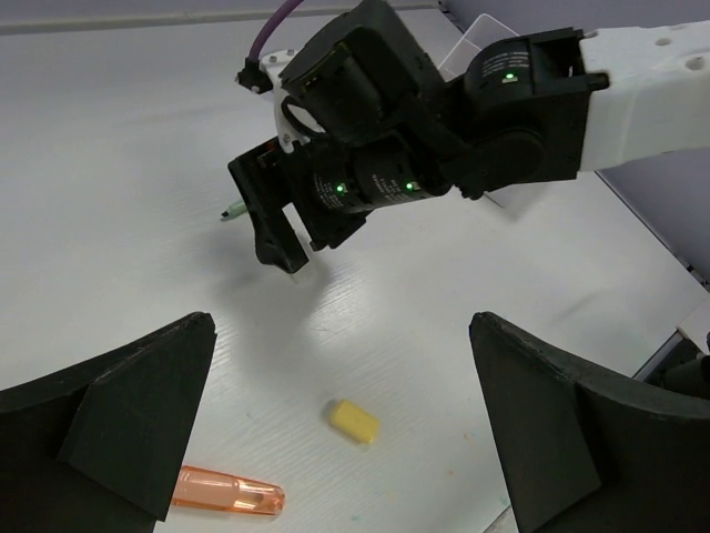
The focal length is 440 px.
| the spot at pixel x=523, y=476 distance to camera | 10.6 centimetres |
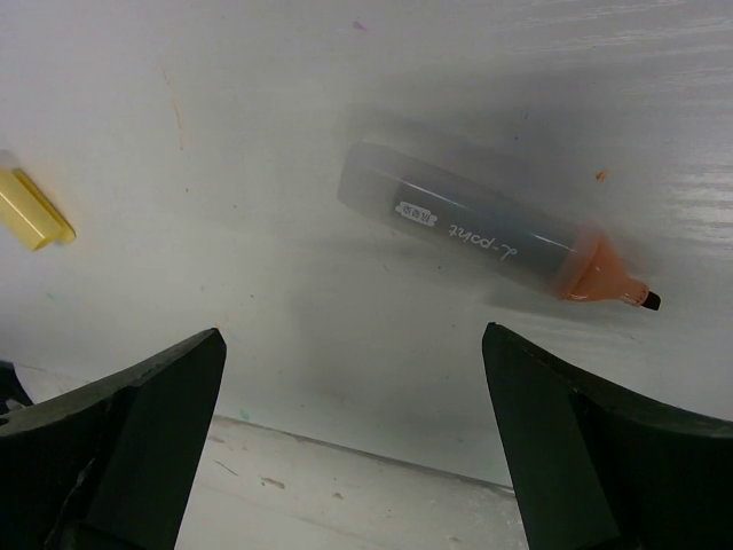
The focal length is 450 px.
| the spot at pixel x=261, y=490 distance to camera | 31.5 centimetres |
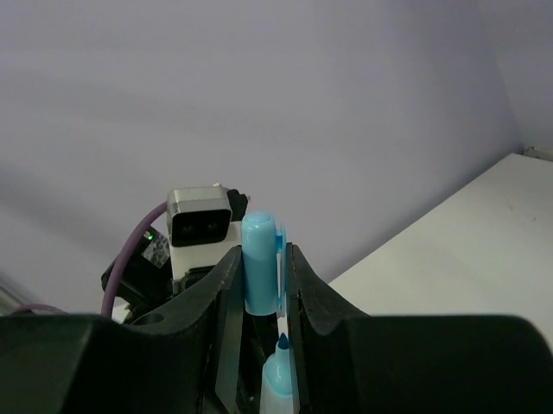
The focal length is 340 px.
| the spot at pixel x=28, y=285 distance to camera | 63.0 centimetres |
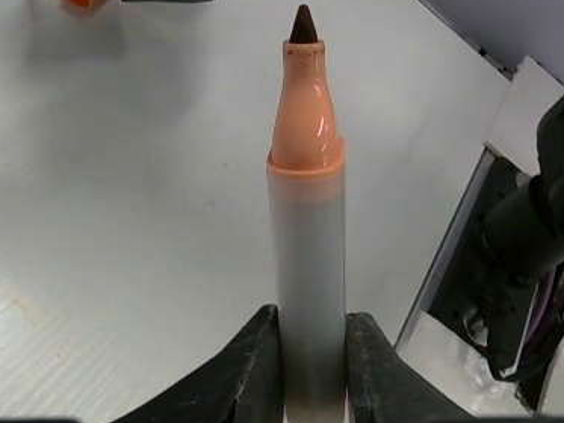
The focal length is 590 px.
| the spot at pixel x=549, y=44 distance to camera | 63.5 centimetres |
